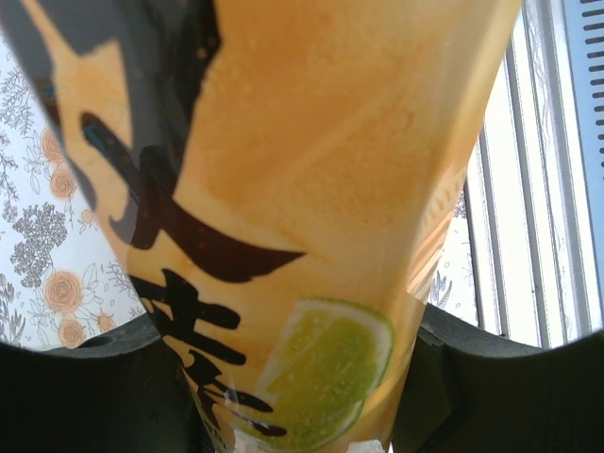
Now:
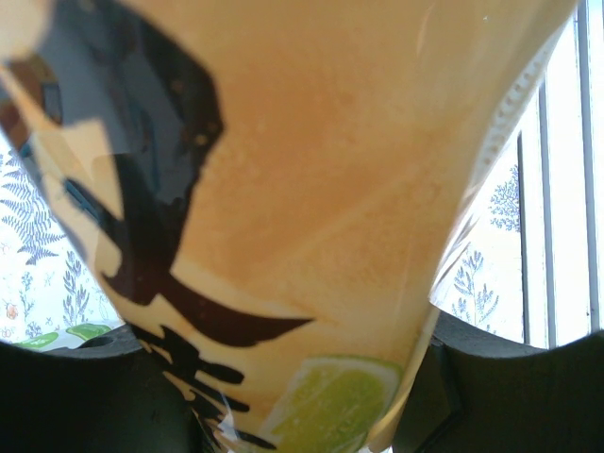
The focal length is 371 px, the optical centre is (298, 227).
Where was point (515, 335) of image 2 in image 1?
[470, 318]
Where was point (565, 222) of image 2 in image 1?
[506, 205]
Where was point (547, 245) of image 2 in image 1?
[492, 229]
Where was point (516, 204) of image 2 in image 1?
[461, 191]
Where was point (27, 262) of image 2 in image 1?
out of view
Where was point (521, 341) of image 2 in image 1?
[475, 323]
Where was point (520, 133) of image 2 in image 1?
hidden
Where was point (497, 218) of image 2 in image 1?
hidden
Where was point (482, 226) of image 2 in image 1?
hidden
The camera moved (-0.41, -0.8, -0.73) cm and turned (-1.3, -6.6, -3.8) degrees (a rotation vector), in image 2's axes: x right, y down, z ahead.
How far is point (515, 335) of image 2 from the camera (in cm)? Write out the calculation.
Match in image 1: (470, 318)
Lens distortion: small
With the camera's turn undone = (470, 318) rotated by (1.3, 6.6, 3.8) degrees = (517, 328)
Parallax in y = 328 - 335 = -7 px, too small to triangulate
Estimated depth ~ 29.5 cm
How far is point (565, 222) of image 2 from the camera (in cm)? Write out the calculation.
Match in image 1: (506, 205)
Lens distortion: small
With the camera's turn undone = (506, 205) rotated by (1.3, 6.6, 3.8) degrees = (568, 211)
Parallax in y = 211 - 222 = -11 px
Pixels from centre = 211 - 227 = -16 px
Depth = (focal length * move down - pixels from centre * move ahead) / parallax = (371 * (-0.8) - (-16) * (-0.73)) / (-11) = (-296.8 - 11.68) / (-11) = -308.48 / (-11) = 28.0 cm
